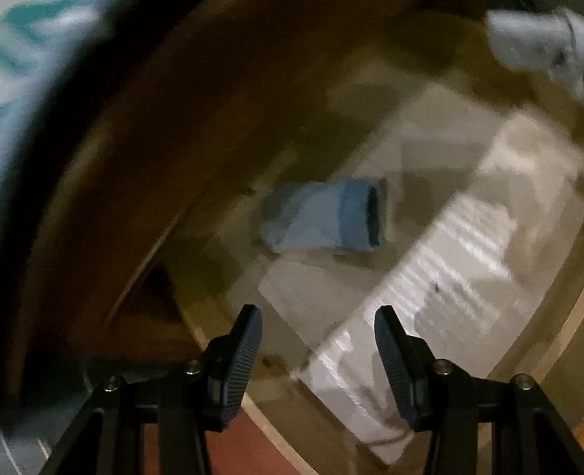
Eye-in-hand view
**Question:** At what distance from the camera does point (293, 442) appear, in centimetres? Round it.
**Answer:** 14 cm.

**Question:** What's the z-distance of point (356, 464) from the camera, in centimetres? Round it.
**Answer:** 15 cm.

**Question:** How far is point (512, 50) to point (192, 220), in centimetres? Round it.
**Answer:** 28 cm.

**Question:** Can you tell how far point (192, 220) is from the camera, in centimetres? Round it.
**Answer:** 27 cm.

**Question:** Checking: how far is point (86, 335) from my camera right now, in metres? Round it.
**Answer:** 0.13 m.

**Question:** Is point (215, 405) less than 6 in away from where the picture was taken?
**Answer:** Yes.

